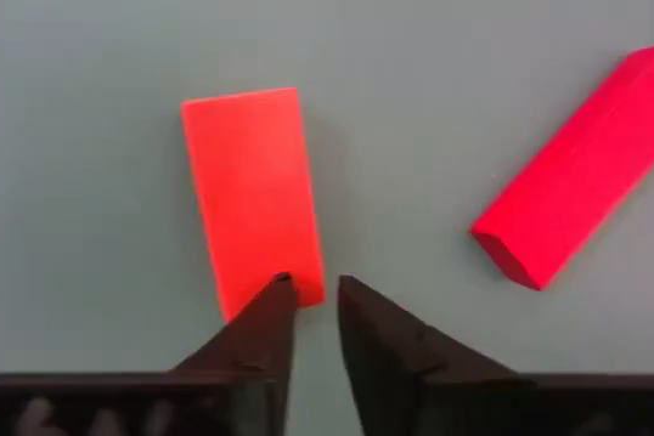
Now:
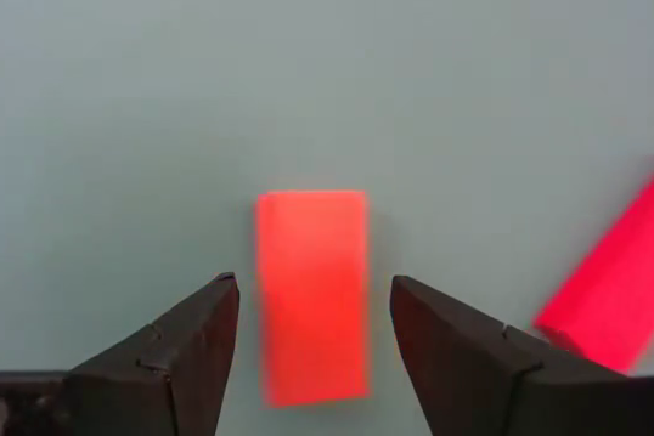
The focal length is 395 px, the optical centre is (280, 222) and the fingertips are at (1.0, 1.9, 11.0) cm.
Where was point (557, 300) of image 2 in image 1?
[496, 205]
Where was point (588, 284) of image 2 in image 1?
[528, 187]
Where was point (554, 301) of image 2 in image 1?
[494, 206]
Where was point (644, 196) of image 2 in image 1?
[600, 94]
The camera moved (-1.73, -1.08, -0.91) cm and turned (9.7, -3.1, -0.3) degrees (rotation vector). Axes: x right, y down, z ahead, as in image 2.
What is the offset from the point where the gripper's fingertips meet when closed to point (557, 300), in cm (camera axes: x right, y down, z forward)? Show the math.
Same point in image 1: (496, 205)
Lens distortion: small
Corrected for the turn = (496, 205) rotated by (-9.7, 3.1, 0.3) degrees = (526, 274)
Shift in x = 526 - 557 = -31 px
Pixels from centre = 526 - 280 = 246 px
Depth = (focal length * move right - pixels from centre * move ahead) / shift = (395 * (-1.73) - 246 * (-0.91)) / (-31) = (-683.35 - (-223.86)) / (-31) = -459.49 / (-31) = 14.8 cm
Right of the camera = (x - centre x) * depth / focal length = (557 - 280) * 14.8 / 395 = 10.4 cm
Down from the camera = (y - centre y) * depth / focal length = (300 - 222) * 14.8 / 395 = 2.9 cm
Offset = (right, down, depth) - fingertips = (10.4, 2.9, 14.8) - (1.0, 1.9, 11.0) = (9.4, 1.0, 3.8) cm
Would closing now pinch that exact spot? no
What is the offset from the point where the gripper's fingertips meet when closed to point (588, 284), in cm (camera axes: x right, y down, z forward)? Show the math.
Same point in image 1: (528, 187)
Lens distortion: small
Corrected for the turn = (528, 187) rotated by (-9.7, 3.1, 0.3) degrees = (559, 255)
Shift in x = 559 - 588 = -29 px
Pixels from centre = 559 - 280 = 279 px
Depth = (focal length * move right - pixels from centre * move ahead) / shift = (395 * (-1.73) - 279 * (-0.91)) / (-29) = (-683.35 - (-253.89)) / (-29) = -429.46 / (-29) = 14.8 cm
Right of the camera: about 11.7 cm
Down from the camera: about 2.4 cm
Offset = (right, down, depth) - fingertips = (11.7, 2.4, 14.8) - (1.0, 1.9, 11.0) = (10.7, 0.5, 3.8) cm
Would closing now pinch that exact spot? no
